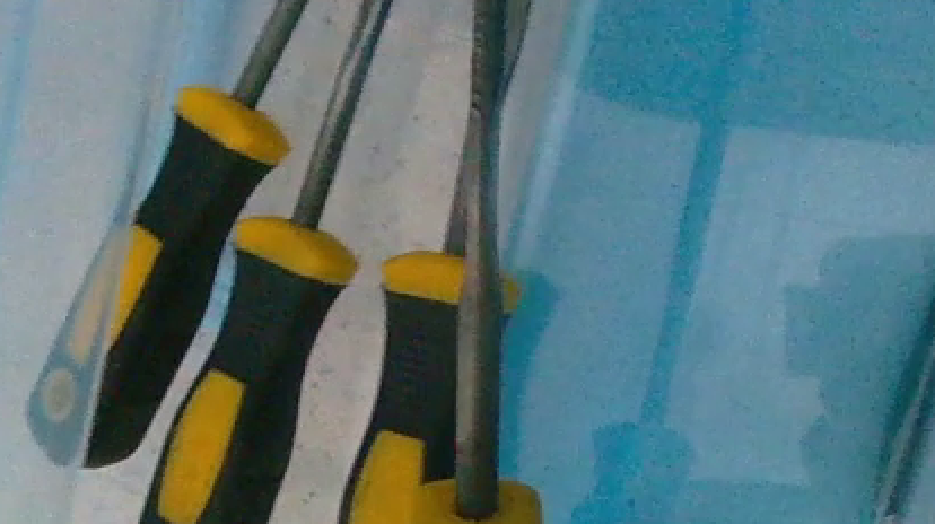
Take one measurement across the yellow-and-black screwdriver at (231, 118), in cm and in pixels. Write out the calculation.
Real span ≈ 1.7 cm
Edges: (180, 92), (287, 146)
Span in pixels = sqrt((287 - 180)^2 + (146 - 92)^2) = 120 px
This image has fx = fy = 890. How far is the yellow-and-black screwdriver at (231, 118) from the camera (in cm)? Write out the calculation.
Depth = focal length * real span / span in pixels = 890 * 1.7 / 120 = 12.6 cm
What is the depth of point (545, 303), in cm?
19.1
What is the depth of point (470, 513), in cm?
8.2
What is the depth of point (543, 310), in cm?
19.1
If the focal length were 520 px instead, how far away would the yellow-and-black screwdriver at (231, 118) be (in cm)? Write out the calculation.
Depth = focal length * real span / span in pixels = 520 * 1.7 / 120 = 7.4 cm
